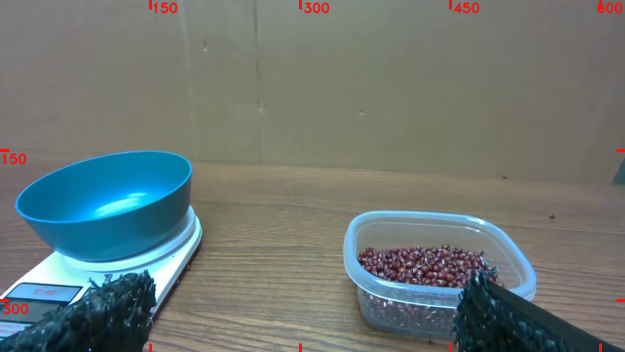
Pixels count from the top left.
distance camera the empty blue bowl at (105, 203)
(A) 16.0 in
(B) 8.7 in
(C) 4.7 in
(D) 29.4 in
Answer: A
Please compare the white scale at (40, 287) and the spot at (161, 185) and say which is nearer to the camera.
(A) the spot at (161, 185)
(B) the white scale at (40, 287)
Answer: B
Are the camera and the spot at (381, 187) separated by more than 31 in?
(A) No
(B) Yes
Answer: A
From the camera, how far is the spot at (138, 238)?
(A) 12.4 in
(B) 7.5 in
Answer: A
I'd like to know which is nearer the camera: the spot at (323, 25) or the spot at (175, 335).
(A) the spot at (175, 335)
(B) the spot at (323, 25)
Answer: A
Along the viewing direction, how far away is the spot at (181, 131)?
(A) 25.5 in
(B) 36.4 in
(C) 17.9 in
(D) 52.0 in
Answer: A
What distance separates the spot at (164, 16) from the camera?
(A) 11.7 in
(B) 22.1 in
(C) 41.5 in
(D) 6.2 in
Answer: B
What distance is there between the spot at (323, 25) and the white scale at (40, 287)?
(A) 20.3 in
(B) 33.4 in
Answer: A
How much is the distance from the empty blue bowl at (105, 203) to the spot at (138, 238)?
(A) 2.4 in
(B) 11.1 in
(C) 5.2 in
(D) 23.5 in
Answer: C
